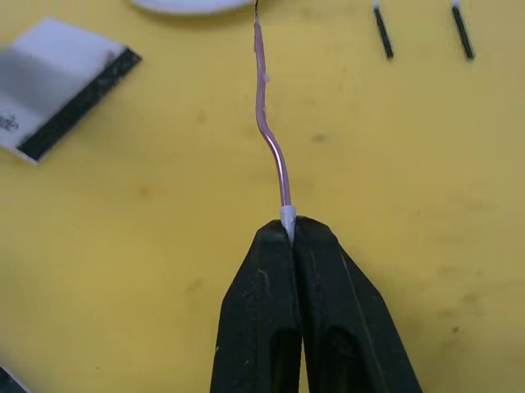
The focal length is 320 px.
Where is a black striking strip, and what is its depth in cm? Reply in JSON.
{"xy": [38, 143], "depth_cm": 15.6}
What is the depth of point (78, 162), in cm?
15.4
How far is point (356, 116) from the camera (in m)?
0.16
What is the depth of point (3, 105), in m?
0.17
